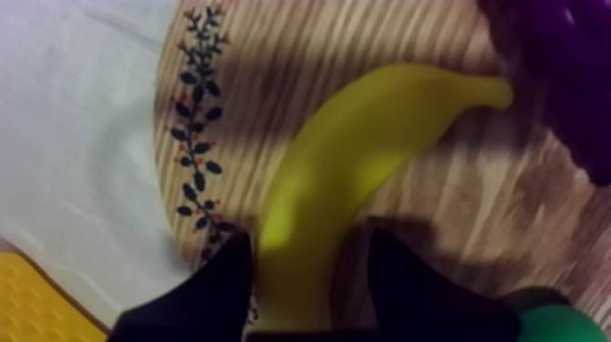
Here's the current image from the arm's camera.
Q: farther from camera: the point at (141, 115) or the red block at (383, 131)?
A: not found
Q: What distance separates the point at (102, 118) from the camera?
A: approx. 0.17m
